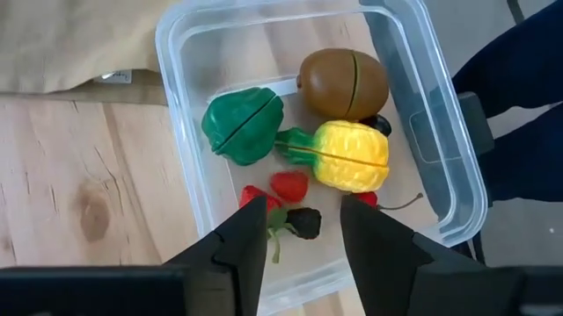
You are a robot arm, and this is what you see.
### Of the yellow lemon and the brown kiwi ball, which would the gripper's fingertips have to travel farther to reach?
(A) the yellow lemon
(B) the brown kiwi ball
B

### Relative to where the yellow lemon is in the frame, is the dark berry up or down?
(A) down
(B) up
A

